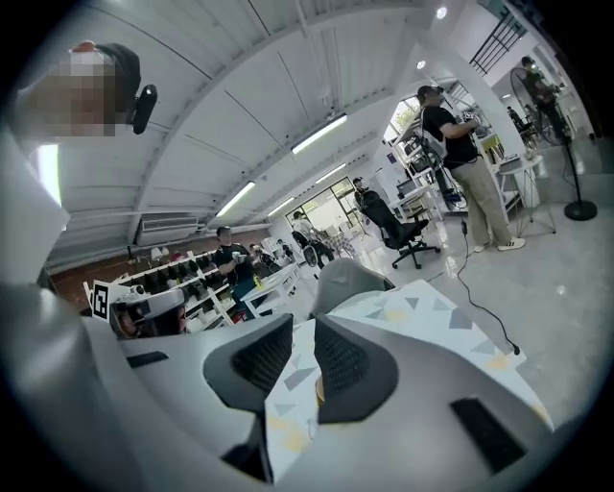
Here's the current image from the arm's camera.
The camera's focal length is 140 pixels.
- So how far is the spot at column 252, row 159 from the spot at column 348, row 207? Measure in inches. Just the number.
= 129.9
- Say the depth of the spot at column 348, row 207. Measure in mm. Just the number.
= 4687
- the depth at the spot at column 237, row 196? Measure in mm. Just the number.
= 2813
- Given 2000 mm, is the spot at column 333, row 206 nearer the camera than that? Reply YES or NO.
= NO
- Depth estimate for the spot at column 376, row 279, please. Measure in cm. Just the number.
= 77.0
